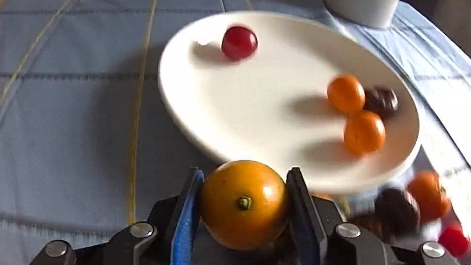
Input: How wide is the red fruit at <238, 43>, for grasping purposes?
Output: Approx. 3.8 cm
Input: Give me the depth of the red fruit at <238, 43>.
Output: Approx. 29.3 cm
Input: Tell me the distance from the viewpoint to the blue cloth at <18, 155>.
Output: Approx. 18.4 cm
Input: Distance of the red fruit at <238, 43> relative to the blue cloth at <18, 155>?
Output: Approx. 23.9 cm
